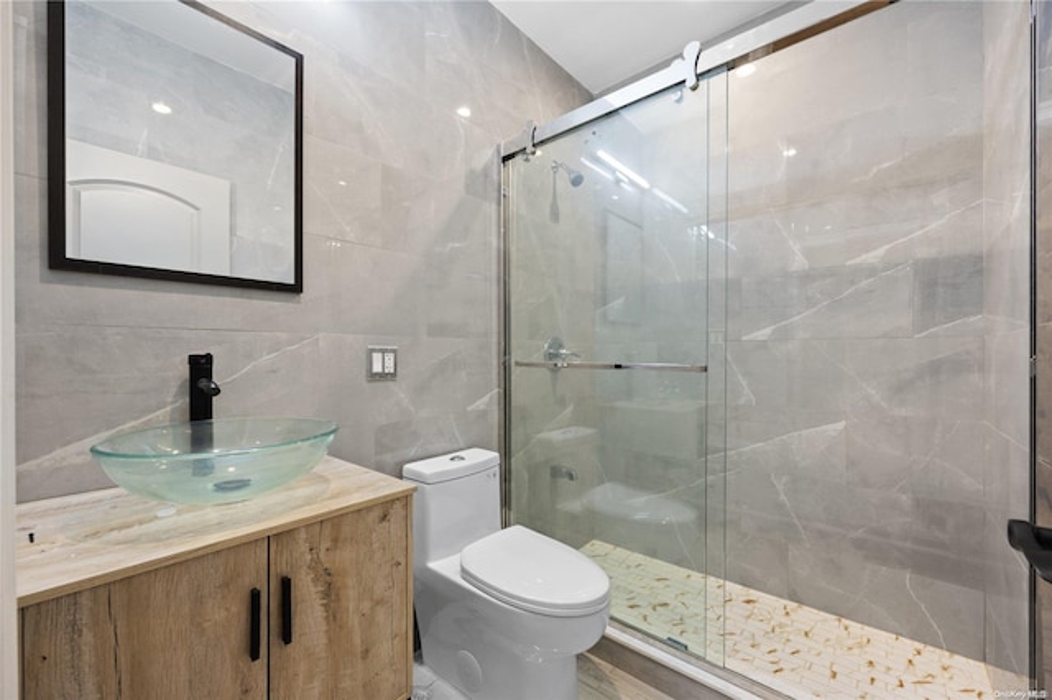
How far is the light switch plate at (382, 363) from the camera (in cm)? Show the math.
Opposite edges: (382, 345), (382, 381)
Real size ≈ 12.3 cm
Size in the image = 381 - 345 = 36 px
Focal length ≈ 460 px
Depth = focal length × real size / size in the image = 460 × 12.3 / 36 = 157.2 cm
